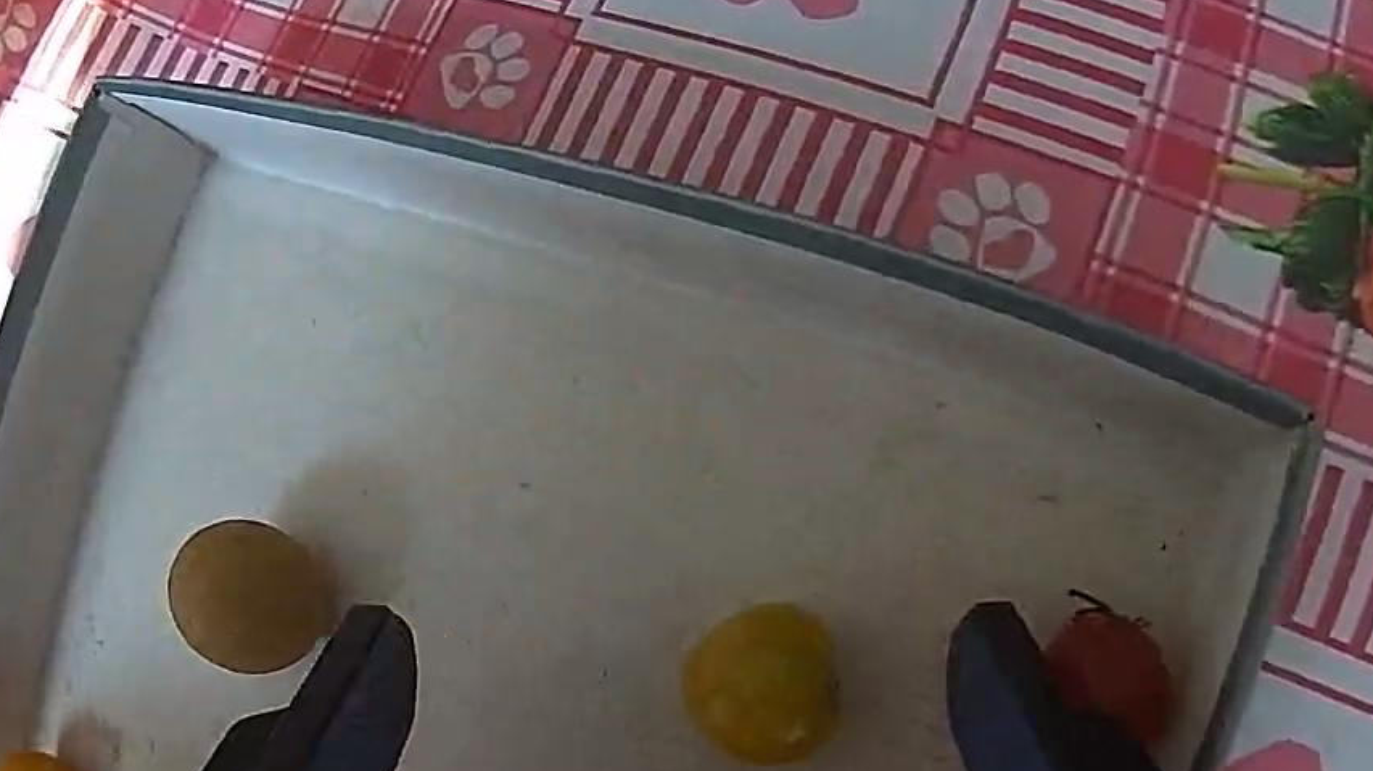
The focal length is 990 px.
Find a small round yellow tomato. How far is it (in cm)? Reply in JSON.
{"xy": [758, 683], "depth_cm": 12.2}
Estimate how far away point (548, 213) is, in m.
0.148
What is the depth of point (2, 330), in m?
0.162
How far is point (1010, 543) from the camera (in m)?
0.132
